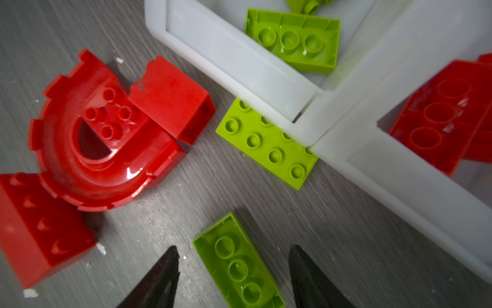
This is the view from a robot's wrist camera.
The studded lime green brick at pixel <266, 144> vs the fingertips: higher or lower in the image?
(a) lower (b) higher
(b)
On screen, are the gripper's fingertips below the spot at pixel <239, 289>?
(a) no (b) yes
(a)
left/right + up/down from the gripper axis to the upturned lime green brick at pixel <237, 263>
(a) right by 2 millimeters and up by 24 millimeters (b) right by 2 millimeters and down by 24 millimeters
(b)
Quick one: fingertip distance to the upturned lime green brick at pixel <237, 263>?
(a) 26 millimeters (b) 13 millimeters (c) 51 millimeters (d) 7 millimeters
(a)
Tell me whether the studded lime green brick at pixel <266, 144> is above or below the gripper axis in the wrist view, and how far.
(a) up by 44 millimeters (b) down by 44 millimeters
(a)
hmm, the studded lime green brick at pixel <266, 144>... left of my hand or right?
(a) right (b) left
(a)
